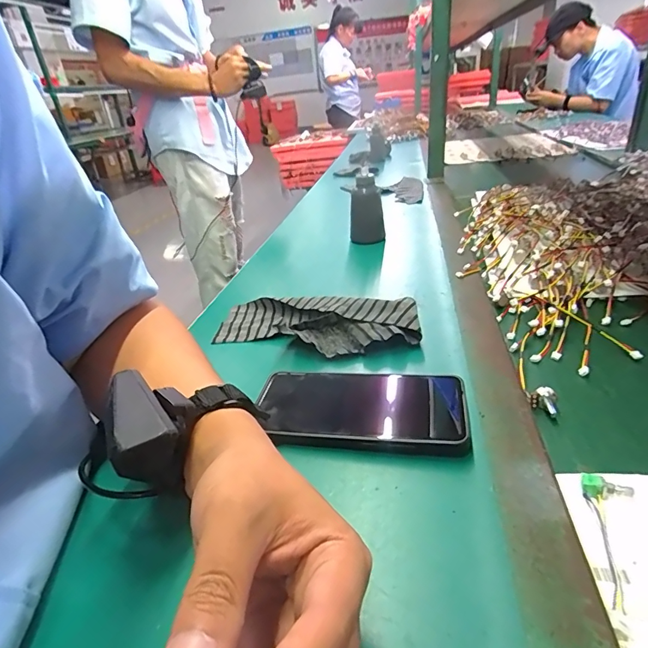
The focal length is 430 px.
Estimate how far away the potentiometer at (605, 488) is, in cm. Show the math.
Opposite edges: (581, 488), (632, 488)
Real span ~ 3.3 cm
Span in the image = 632 - 581 = 51 px
Distance = focal length * real span / span in the image = 430 * 3.3 / 51 = 27.8 cm
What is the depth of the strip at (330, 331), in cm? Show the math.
Opposite edges: (215, 332), (421, 332)
Real span ~ 22.1 cm
Span in the image = 421 - 215 = 206 px
Distance = focal length * real span / span in the image = 430 * 22.1 / 206 = 46.1 cm
